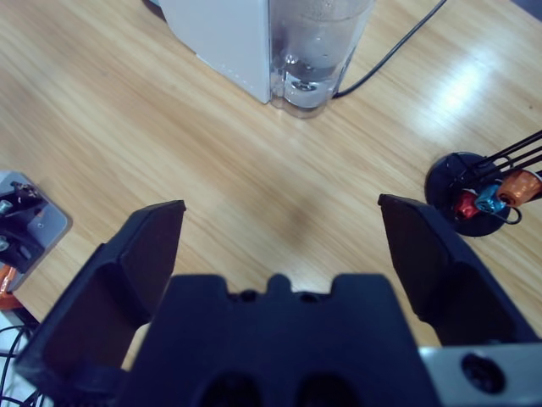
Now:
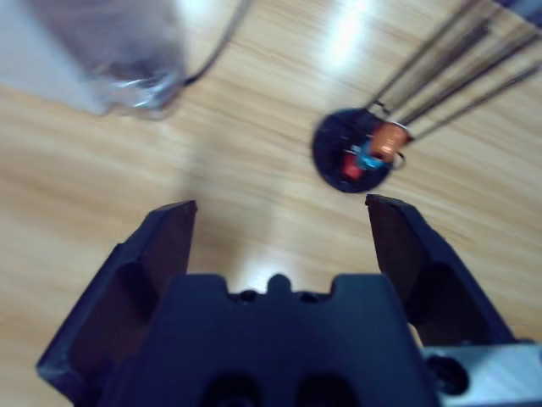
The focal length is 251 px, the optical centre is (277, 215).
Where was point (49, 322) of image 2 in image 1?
hidden
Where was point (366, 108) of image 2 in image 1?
[491, 159]
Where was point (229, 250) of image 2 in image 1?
[326, 241]
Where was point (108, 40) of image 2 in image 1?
[317, 44]
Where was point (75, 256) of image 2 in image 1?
[207, 202]
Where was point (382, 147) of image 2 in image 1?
[514, 191]
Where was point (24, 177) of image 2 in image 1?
[190, 131]
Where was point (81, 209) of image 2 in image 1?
[223, 168]
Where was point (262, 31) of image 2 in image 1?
[407, 69]
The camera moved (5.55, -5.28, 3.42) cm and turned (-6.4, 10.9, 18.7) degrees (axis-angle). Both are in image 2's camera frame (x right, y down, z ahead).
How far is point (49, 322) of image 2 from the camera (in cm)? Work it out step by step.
Same point in image 1: hidden, so can't triangulate
Estimated depth ~ 24.2 cm
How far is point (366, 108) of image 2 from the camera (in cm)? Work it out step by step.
Same point in image 1: (491, 159)
Lens distortion: small
Without the rotation = (491, 159) rotated by (6.4, -10.9, -18.7) degrees = (397, 84)
Shift in x = 397 - 366 = 31 px
Pixels from centre = 397 - 277 = 120 px
Depth = (focal length * move right - pixels from centre * move ahead) / shift = (251 * 5.55 - 120 * 3.42) / 31 = (1393.05 - 410.4) / 31 = 982.65 / 31 = 31.7 cm
